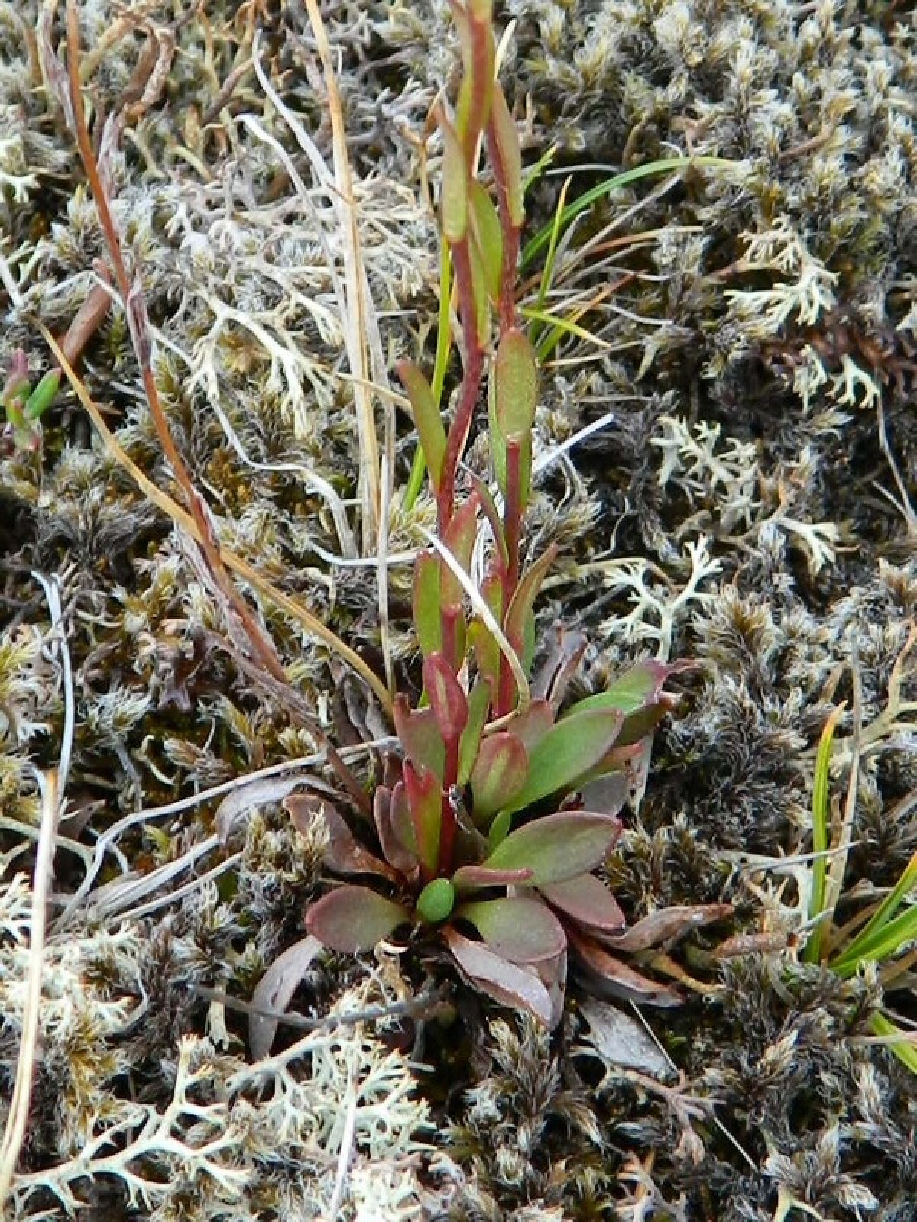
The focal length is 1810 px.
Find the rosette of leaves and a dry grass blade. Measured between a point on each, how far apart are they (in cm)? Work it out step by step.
Rosette of leaves: at (492, 836), depth ≈ 17.6 cm
Dry grass blade: at (222, 550), depth ≈ 17.4 cm
Gap across the image ≈ 3.8 cm
Depth gap = 17.6 - 17.4 = 0.2 cm
Straight-line distance = √(gap across the image² + depth gap²) = √(3.8² + 0.2²) = 3.8 cm
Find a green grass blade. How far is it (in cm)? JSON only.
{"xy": [436, 367], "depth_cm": 18.7}
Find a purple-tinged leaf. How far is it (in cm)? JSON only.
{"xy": [557, 846], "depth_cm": 16.7}
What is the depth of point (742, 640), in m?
0.194
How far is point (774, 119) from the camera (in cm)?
21.8
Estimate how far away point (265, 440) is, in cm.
20.2
